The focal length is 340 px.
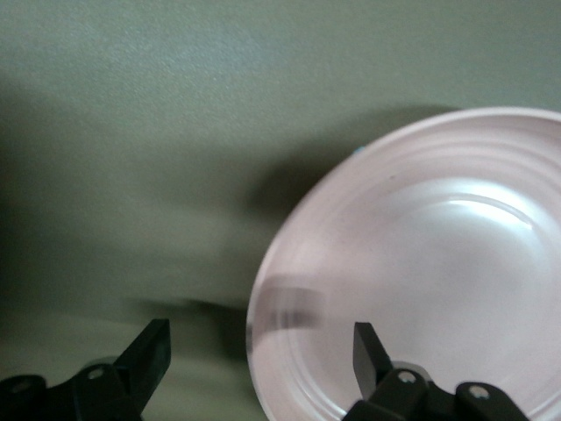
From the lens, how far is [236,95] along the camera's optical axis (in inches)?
5.69

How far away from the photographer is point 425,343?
17.7cm

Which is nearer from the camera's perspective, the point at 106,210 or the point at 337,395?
the point at 106,210

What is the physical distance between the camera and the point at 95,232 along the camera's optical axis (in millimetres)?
157

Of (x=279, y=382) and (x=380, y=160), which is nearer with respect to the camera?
(x=380, y=160)

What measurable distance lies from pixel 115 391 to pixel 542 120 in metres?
0.18

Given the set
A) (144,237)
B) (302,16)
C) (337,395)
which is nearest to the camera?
(302,16)

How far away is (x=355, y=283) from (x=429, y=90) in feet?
0.31

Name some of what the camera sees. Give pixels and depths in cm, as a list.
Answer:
- pink plate [421, 281]: 16.8 cm

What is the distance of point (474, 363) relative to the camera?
18.1 cm

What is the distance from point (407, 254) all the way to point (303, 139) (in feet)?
0.24

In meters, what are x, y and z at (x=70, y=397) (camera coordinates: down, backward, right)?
(0.056, -0.103, -0.065)

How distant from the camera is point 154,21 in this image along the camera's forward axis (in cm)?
13.6

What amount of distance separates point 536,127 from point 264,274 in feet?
0.43

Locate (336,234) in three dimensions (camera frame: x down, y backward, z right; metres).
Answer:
(0.009, -0.157, 0.024)

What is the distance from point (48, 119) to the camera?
144 millimetres

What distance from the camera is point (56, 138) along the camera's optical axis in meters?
0.15

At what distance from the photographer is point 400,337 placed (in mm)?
177
